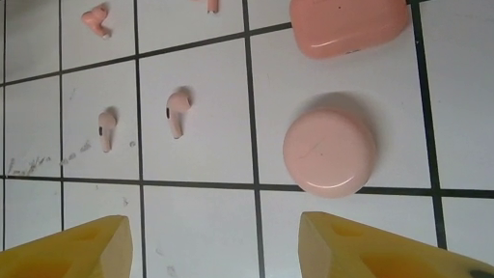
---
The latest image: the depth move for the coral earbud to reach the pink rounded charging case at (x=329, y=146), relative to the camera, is closer
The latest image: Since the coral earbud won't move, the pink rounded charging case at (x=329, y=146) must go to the left in the image to meet it.
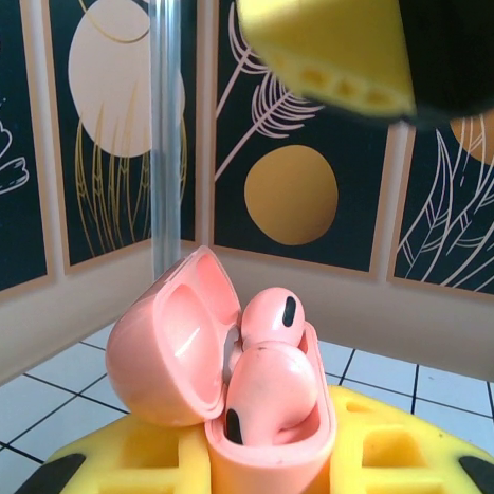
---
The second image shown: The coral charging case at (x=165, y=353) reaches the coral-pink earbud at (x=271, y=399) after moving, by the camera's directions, 0.015 metres to the right, 0.009 metres down and 0.007 metres forward.
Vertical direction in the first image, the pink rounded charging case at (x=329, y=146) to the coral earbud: up.
